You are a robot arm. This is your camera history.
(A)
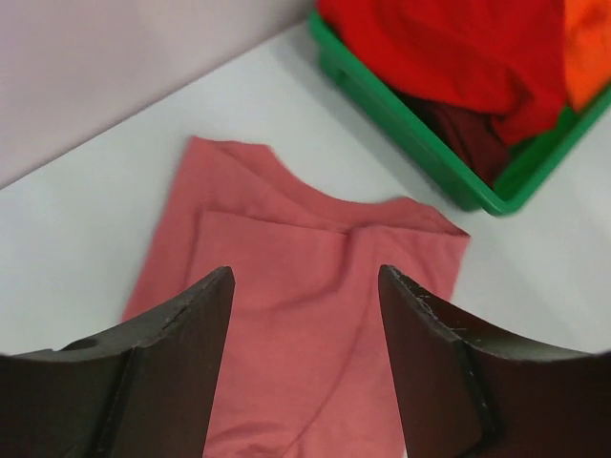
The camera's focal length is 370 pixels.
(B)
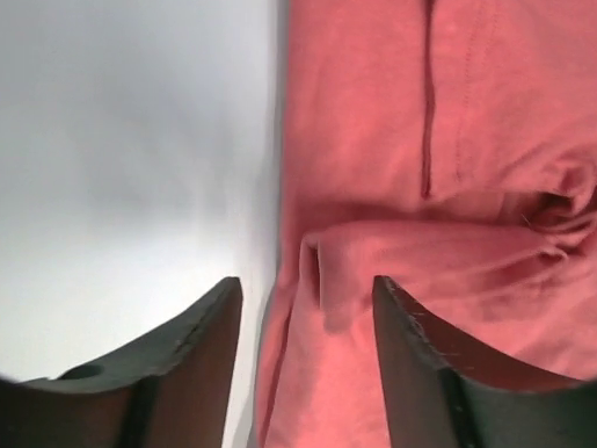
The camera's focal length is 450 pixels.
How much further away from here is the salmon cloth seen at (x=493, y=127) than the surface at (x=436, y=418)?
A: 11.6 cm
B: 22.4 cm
A: 11.6 cm
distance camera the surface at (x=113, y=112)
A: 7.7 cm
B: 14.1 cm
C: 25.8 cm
B: 14.1 cm
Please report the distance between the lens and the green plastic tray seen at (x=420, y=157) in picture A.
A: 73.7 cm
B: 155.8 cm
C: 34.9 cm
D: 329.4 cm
C: 34.9 cm
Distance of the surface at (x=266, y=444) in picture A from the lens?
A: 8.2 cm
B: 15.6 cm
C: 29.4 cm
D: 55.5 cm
C: 29.4 cm
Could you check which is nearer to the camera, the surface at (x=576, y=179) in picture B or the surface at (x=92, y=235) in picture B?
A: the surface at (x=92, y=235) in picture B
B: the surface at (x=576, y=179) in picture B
A: the surface at (x=92, y=235) in picture B
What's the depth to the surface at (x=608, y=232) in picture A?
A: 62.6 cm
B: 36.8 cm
B: 36.8 cm
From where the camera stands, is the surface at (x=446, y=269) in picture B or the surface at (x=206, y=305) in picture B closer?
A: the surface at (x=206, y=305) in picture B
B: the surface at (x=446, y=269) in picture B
A: the surface at (x=206, y=305) in picture B
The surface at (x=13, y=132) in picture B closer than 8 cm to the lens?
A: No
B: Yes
A: No
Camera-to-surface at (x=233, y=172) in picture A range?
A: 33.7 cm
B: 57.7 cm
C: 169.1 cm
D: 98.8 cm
A: 33.7 cm
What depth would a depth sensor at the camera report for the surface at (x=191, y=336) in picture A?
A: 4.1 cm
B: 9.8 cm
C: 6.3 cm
B: 9.8 cm
